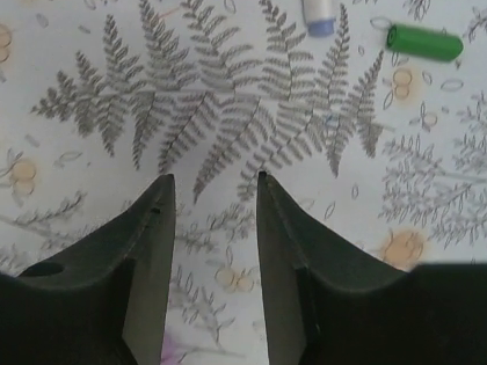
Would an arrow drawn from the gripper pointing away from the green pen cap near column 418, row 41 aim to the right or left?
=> left
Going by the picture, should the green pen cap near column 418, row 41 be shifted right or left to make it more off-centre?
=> right
